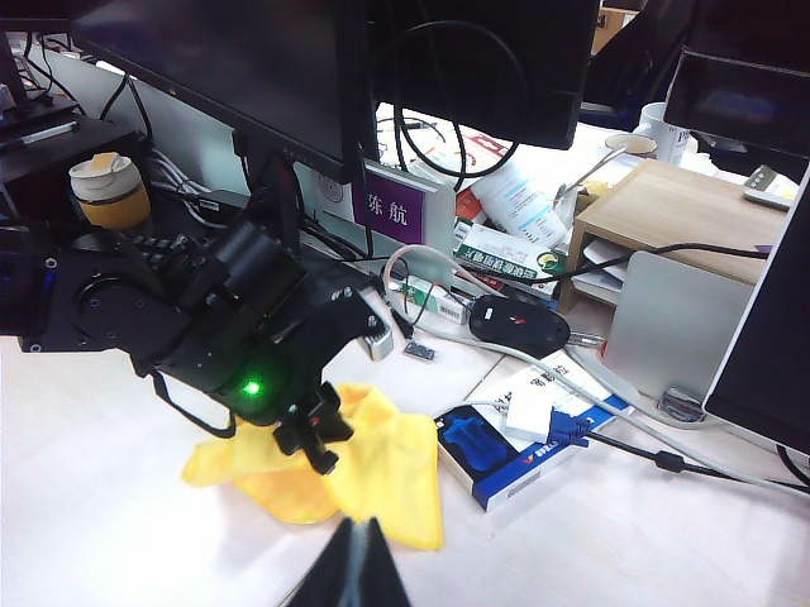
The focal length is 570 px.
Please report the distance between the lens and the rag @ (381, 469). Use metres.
0.499 m
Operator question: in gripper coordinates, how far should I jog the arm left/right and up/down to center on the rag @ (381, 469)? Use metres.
0.024 m left, then 0.303 m down
